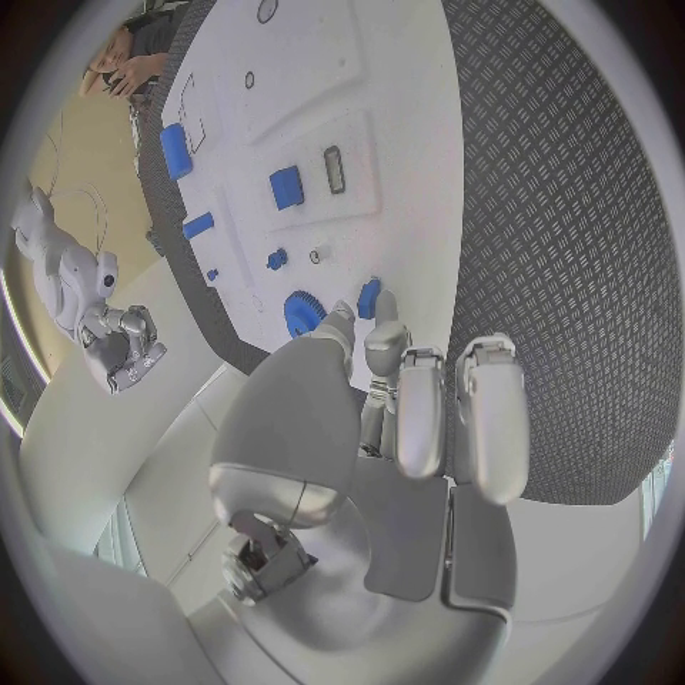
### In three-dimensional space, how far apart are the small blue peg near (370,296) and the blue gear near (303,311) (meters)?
About 0.082 m.

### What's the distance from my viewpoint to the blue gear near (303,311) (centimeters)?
About 19.3 cm.

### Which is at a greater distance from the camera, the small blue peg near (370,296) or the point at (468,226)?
The small blue peg near (370,296).

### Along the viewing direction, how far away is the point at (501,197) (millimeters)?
About 76 mm.

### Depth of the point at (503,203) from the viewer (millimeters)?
About 77 mm.

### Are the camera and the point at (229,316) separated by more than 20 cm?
Yes.

